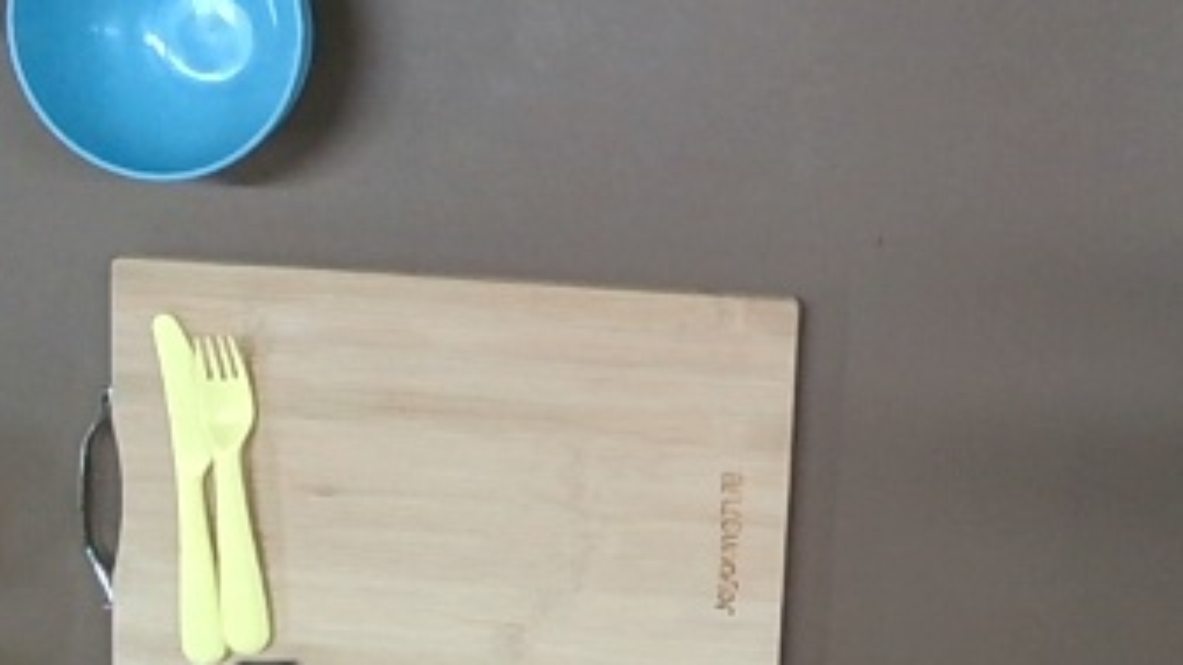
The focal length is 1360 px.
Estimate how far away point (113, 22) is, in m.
0.618
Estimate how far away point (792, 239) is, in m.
0.643
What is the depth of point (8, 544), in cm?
67.2
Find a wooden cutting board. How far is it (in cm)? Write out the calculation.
Pixel: (519, 484)
Edges: (123, 500), (784, 541)
Span in the image = sqrt((784 - 123)^2 + (541 - 500)^2) = 662 px
True span ≈ 32.3 cm
Depth = focal length * true span / span in the image = 1360 * 32.3 / 662 = 66.4 cm
